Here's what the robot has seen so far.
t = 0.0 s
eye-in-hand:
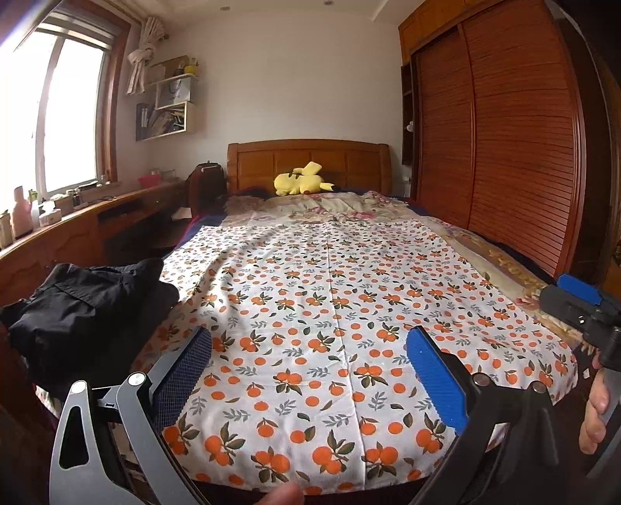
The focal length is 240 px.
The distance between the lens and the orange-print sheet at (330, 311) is 55.3cm.
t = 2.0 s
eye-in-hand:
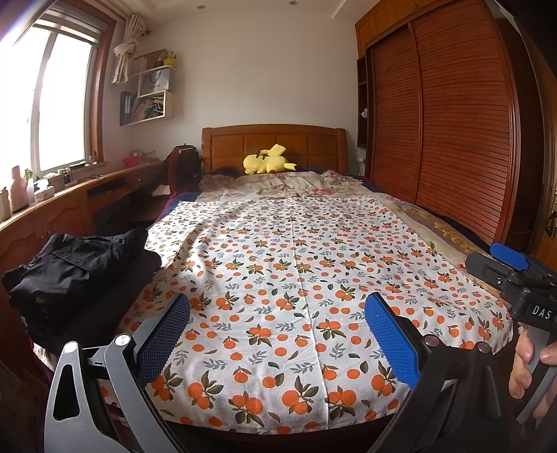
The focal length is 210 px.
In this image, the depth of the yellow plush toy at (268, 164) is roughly 184.7cm.
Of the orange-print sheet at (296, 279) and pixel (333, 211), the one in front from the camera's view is the orange-print sheet at (296, 279).
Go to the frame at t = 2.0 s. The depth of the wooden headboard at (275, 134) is 196.9cm.
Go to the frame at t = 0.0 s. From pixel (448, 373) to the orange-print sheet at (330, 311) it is 48.7cm.
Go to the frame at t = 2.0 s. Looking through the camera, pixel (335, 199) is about 128.2cm away.
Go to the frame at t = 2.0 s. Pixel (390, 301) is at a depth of 41.3cm.
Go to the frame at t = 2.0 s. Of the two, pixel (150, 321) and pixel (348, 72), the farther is pixel (348, 72).
